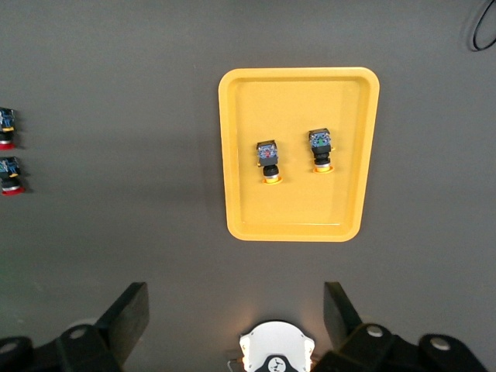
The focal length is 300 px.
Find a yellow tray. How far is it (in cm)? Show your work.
Location: (267, 104)
Edge pixels: (298, 68), (298, 240)
Span in pixels = 240 - 68 = 172 px
Physical span ≈ 32.9 cm
Depth = focal length * physical span / span in pixels = 300 * 32.9 / 172 = 57.4 cm
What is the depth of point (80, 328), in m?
0.11
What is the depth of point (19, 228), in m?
0.69
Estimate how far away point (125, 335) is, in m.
0.13
